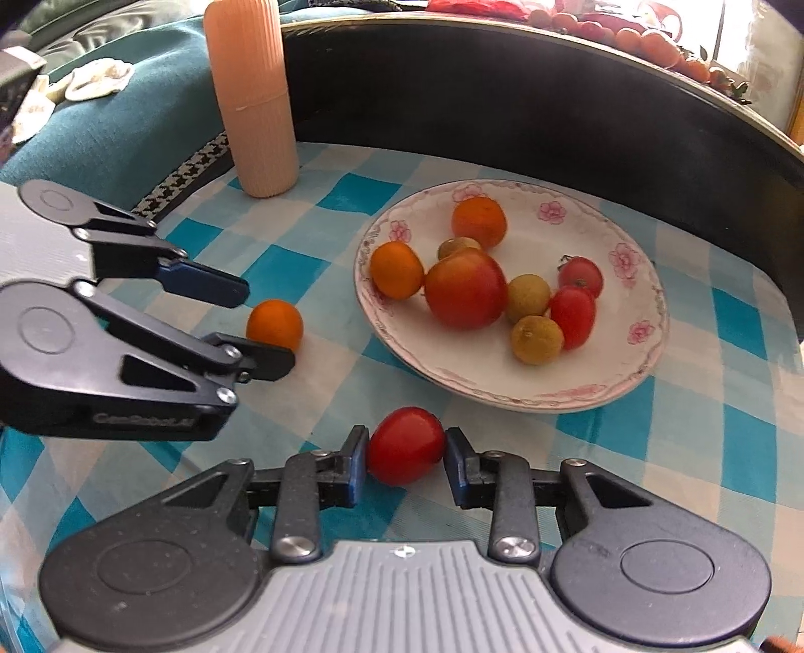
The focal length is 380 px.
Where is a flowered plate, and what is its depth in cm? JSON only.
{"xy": [638, 332], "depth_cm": 18.3}
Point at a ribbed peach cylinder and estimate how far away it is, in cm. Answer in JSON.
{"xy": [254, 101], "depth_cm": 22.6}
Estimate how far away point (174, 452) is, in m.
0.17
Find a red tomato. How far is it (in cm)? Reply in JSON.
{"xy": [406, 445], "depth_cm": 13.5}
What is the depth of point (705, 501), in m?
0.14
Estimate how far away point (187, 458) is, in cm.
17.2
